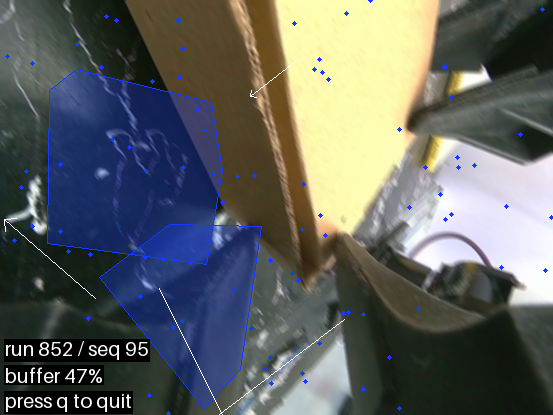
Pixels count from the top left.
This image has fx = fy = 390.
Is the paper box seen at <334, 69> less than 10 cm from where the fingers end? yes
